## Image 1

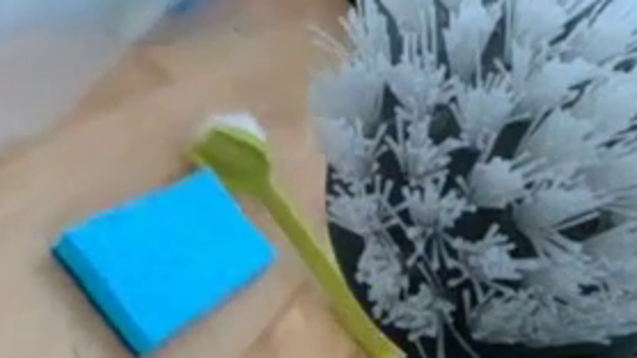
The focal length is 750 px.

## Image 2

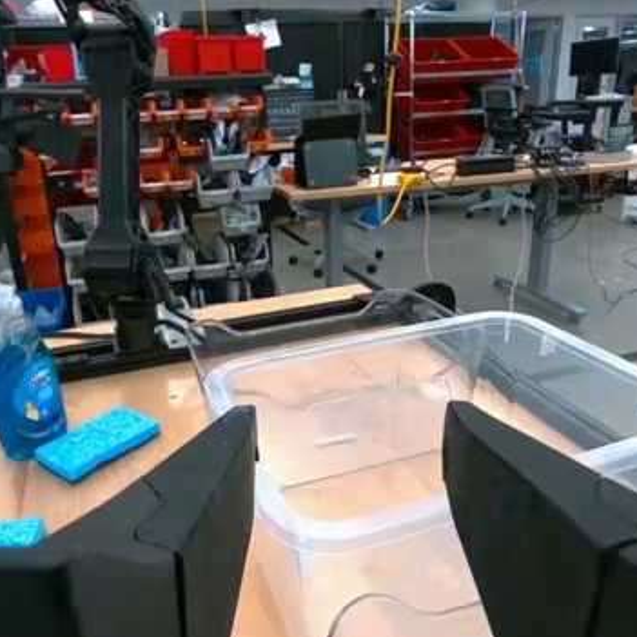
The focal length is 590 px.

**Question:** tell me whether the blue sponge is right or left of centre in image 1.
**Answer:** left

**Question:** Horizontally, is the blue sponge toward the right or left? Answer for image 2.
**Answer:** left

